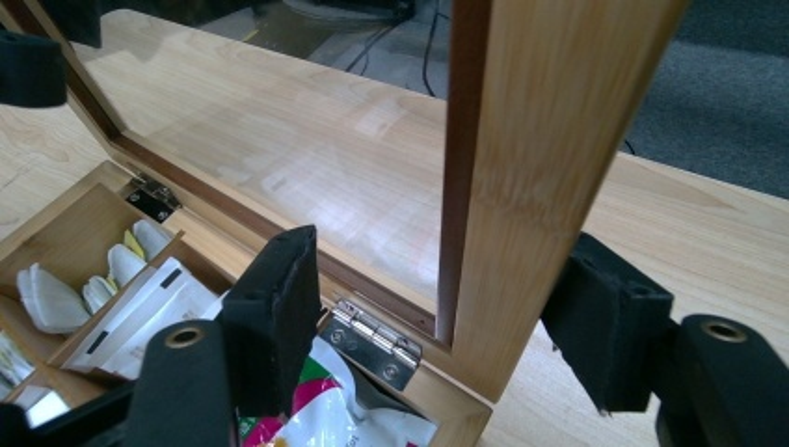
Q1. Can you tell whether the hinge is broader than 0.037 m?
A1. no

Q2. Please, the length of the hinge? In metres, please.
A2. Maybe 0.038 m.

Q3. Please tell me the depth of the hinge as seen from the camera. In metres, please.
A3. The hinge sits about 0.145 m away.

